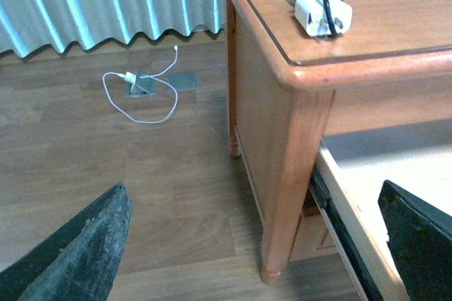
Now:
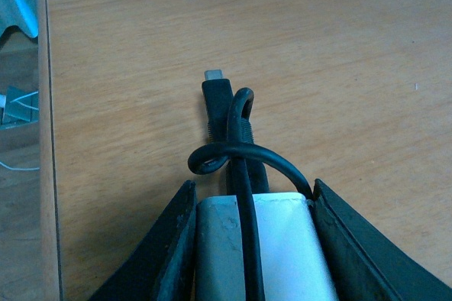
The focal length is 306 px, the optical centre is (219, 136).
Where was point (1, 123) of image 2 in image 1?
[130, 93]
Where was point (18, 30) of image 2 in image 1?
[143, 35]
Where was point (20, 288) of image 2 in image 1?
[141, 191]
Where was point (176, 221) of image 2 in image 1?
on the gripper
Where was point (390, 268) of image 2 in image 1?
on the gripper
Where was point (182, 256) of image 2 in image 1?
on the gripper
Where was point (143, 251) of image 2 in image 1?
on the gripper
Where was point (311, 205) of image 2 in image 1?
on the gripper
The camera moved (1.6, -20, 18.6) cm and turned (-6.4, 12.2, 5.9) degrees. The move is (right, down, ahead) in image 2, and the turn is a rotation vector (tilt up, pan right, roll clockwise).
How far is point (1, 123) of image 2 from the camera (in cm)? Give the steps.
Same point in image 1: (130, 93)
Lens distortion: small
Corrected for the turn = (130, 93) rotated by (6.4, -12.2, -5.9) degrees = (44, 66)
Parallax in y = 66 − 123 = -57 px
Pixels from centre = 66 − 136 = -70 px
Depth = (focal length × move down − pixels from centre × move ahead) ÷ parallax = (306 × (-20) − (-70) × 18.6) ÷ (-57) = (-6120 − (-1302)) ÷ (-57) = -4818 ÷ (-57) = 84.5 cm
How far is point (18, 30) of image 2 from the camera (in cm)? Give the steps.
Same point in image 1: (143, 35)
Lens distortion: small
Corrected for the turn = (143, 35) rotated by (6.4, -12.2, -5.9) degrees = (50, -2)
Parallax in x = 50 − 18 = 32 px
Pixels from centre = 50 − 219 = -169 px
Depth = (focal length × move right − pixels from centre × move ahead) ÷ parallax = (306 × 1.6 − (-169) × 18.6) ÷ 32 = (489.6 − (-3143.4)) ÷ 32 = 3633 ÷ 32 = 113.5 cm
